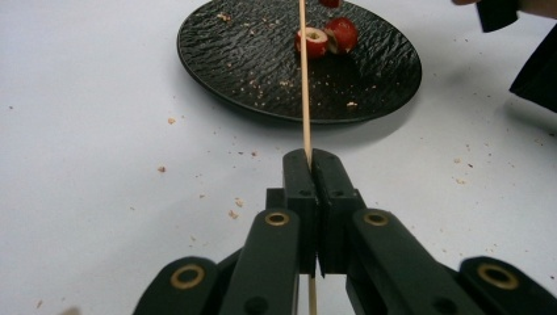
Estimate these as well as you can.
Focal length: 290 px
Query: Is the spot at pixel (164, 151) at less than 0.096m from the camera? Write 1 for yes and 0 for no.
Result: 0
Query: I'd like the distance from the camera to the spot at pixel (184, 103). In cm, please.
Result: 21.5
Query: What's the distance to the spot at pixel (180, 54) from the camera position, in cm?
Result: 21.3
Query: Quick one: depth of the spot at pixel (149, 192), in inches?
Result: 6.5
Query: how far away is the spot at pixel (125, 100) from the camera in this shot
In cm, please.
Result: 21.0
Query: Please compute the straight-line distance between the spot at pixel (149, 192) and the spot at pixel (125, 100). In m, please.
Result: 0.086
